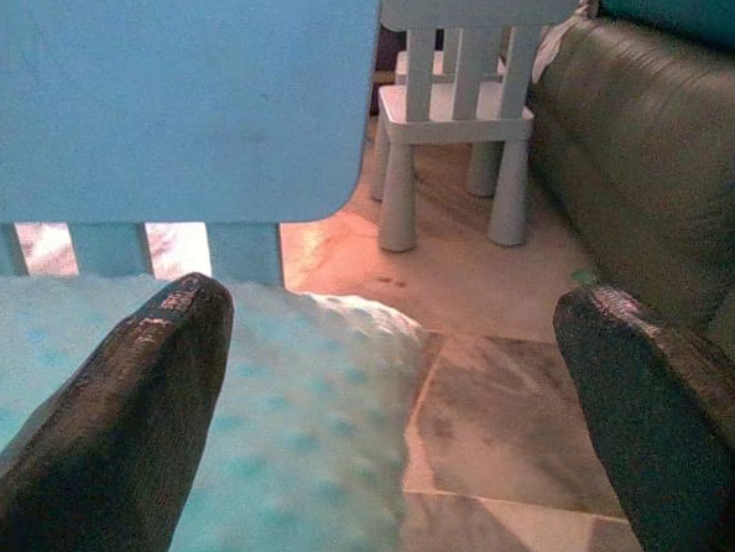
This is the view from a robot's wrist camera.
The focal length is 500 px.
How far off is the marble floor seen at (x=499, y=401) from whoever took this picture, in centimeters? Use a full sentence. The marble floor seen at (x=499, y=401) appears at a camera distance of 78.6 centimeters.
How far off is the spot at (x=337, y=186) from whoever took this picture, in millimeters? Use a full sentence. Relative to the camera, the spot at (x=337, y=186) sits at a depth of 299 millimeters.
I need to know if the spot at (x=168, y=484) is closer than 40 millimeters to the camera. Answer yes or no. no
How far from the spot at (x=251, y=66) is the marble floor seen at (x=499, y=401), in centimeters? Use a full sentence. Measured in 3D, the distance from the marble floor seen at (x=499, y=401) to the spot at (x=251, y=66) is 65.8 centimeters.
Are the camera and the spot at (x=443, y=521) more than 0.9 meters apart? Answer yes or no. no
